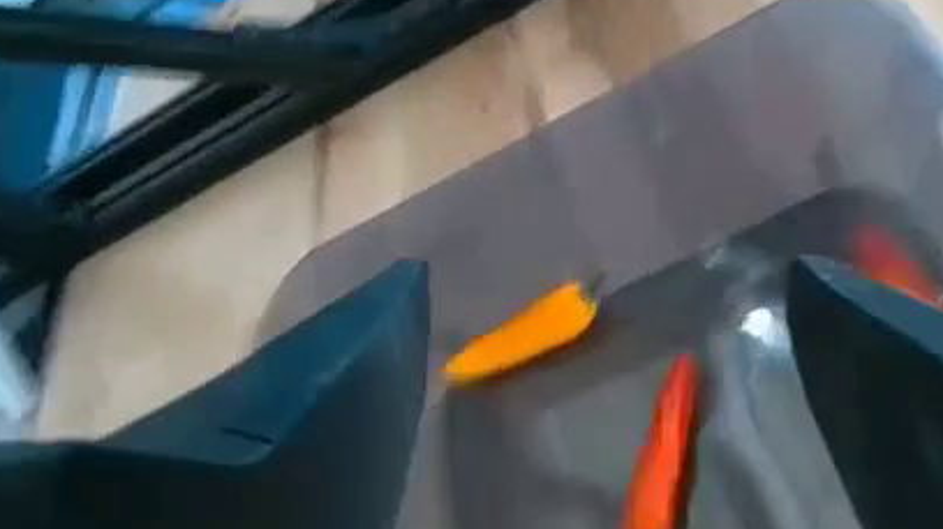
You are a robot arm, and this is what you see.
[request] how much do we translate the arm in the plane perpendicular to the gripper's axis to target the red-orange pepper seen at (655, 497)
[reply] right 0.7 inches, then down 4.3 inches
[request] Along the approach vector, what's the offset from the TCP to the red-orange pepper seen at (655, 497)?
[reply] 2.8 inches
